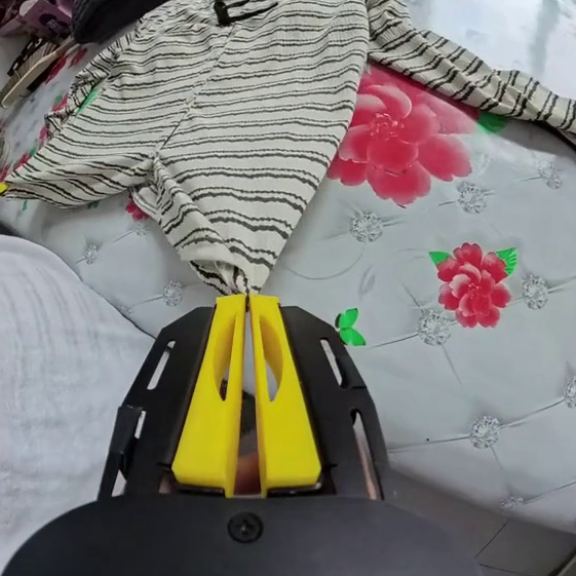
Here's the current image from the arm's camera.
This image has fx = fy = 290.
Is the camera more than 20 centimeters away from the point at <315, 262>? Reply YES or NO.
YES

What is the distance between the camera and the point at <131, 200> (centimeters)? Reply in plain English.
The camera is separated from the point at <131, 200> by 43.7 centimeters.

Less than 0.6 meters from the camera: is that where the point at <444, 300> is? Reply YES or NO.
YES

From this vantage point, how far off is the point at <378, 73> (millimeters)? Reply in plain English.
From the viewpoint of this photo, the point at <378, 73> is 351 millimeters away.

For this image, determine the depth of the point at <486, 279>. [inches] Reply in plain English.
The estimated depth of the point at <486, 279> from the camera is 11.4 inches.

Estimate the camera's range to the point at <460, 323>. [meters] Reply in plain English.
The distance from the camera to the point at <460, 323> is 0.290 meters.

